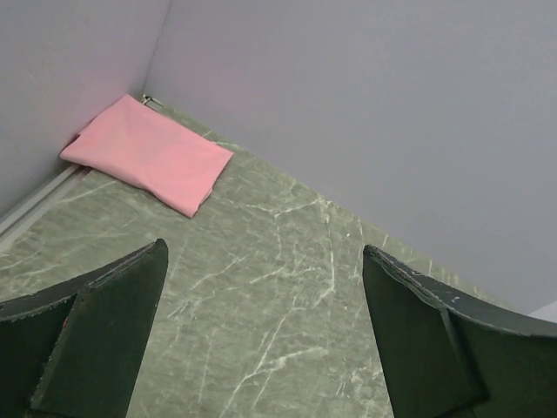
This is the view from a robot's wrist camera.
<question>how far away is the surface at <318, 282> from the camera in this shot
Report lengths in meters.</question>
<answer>I'd estimate 0.643 m.</answer>
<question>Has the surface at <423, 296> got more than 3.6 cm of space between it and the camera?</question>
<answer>yes</answer>
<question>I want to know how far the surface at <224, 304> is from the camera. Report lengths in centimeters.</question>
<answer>That's 51.2 cm.</answer>
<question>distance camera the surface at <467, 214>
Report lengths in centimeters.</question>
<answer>81.2 cm.</answer>
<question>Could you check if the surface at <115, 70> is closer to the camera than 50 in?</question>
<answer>yes</answer>
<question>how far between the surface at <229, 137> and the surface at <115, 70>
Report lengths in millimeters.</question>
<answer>Roughly 281 mm in a straight line.</answer>
